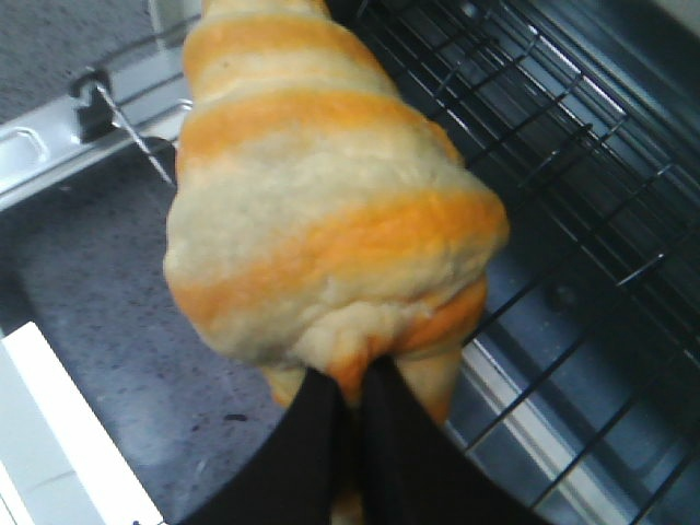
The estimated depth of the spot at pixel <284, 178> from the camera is 11.3 centimetres.
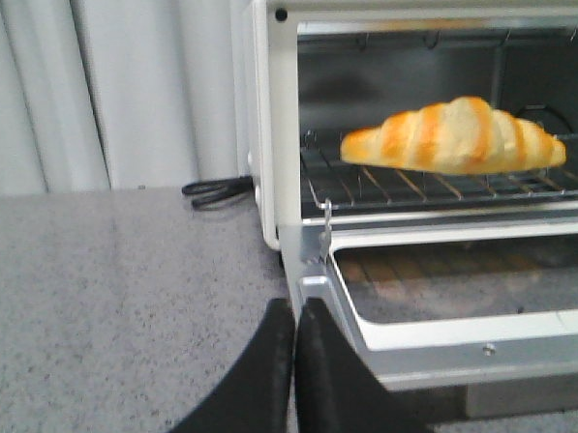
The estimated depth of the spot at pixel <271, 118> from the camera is 29.5 centimetres.
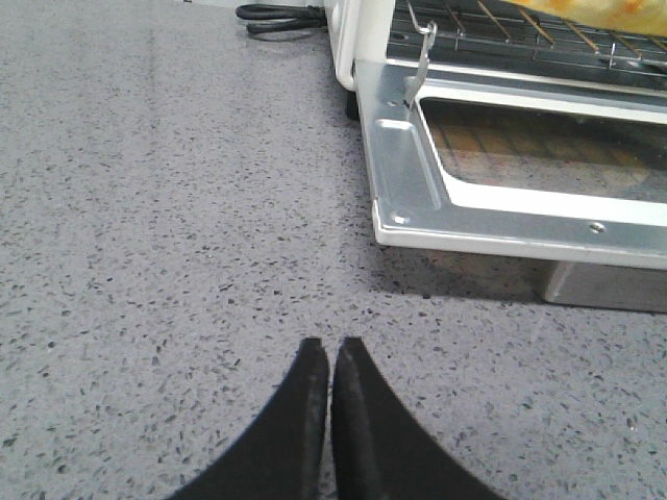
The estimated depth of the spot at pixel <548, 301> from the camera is 20.6 centimetres.
